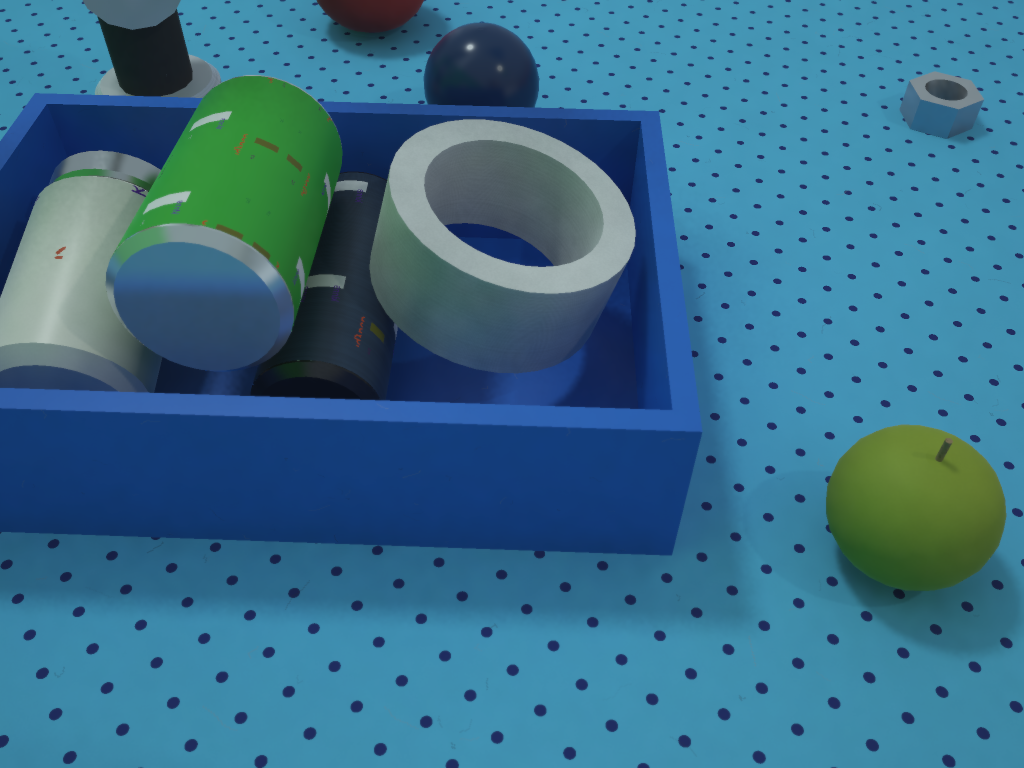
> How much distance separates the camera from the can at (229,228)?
Roughly 322 mm.
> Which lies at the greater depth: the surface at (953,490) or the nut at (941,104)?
The nut at (941,104).
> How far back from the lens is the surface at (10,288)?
Roughly 373 mm.
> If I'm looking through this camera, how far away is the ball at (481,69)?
Roughly 514 mm.
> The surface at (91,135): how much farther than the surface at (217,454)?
Roughly 128 mm.
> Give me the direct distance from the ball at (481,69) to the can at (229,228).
Roughly 239 mm.
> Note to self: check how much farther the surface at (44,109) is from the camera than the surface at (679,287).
Roughly 83 mm.
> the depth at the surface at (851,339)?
Roughly 455 mm.
